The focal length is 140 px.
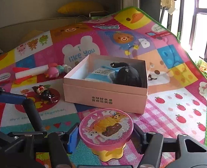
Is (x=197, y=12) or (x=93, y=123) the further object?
(x=197, y=12)

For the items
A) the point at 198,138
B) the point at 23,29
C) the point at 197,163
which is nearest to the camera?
the point at 197,163

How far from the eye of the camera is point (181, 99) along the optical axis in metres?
0.388

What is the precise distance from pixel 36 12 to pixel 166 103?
1.459 metres

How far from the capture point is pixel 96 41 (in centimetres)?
55.1

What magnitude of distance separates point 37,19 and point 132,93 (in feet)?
4.143

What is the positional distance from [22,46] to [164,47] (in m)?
0.626

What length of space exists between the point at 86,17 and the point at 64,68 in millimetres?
763

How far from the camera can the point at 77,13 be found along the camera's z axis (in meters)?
1.060

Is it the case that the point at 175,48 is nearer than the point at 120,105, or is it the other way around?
the point at 120,105

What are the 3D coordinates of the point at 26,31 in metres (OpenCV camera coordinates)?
(-0.730, -0.514, 1.149)

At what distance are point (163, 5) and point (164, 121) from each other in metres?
1.378

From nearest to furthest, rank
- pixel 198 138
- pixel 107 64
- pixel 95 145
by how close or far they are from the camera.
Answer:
pixel 95 145 → pixel 198 138 → pixel 107 64

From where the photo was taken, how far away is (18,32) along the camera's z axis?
1157 millimetres

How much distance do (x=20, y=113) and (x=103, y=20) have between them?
705 mm

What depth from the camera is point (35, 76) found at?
487 mm

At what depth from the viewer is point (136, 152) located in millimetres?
221

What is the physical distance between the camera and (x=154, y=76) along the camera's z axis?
49.5 cm

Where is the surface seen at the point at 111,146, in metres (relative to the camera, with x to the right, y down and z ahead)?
(0.006, 0.048, 0.101)

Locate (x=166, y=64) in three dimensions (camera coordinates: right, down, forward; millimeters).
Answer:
(248, -80, 524)

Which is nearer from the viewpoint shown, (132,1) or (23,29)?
(132,1)

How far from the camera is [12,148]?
0.213 ft

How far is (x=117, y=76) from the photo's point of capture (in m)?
0.378
